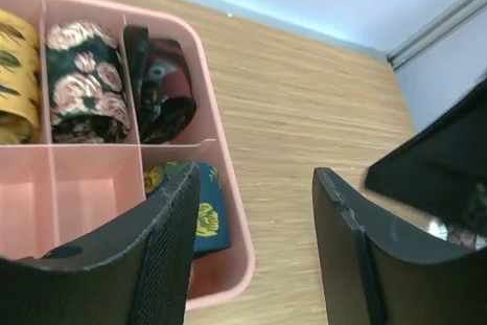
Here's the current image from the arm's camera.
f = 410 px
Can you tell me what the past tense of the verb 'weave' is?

Wove

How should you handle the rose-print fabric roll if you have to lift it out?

Grip it gently around its sides and lift it straight up so it doesn't unroll.

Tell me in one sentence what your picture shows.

It shows a pink organizer with patterned fabric bundles in its compartments, seen past my black gripper fingers.

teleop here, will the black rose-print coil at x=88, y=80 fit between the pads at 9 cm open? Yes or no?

Yes

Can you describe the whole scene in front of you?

A pink divided box sits on a wood-grain surface, with rolled or folded patterned fabric in several of its compartments. My two black gripper fingers reach in from the bottom, and a blurry black object is at the right edge.

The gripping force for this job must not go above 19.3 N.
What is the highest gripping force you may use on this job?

The highest gripping force I may use is 19.3 N.

